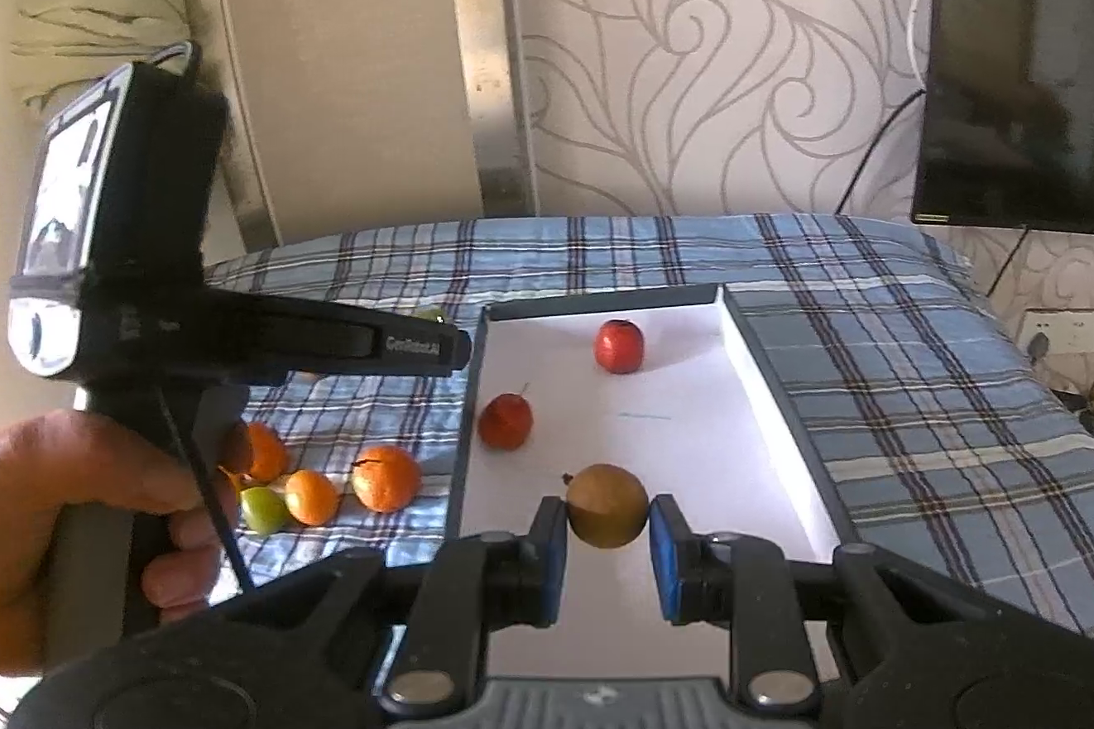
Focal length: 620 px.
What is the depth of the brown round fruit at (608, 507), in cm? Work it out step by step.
Actual size ≈ 2.0 cm
Endpoints: (602, 463), (614, 547)
Apparent size = √((614 - 602)² + (547 - 463)²) = 85 px
Depth = focal length · actual size / apparent size = 620 · 2.0 / 85 = 14.6 cm
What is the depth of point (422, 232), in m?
0.584
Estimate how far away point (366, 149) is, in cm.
64.4
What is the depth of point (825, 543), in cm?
26.4
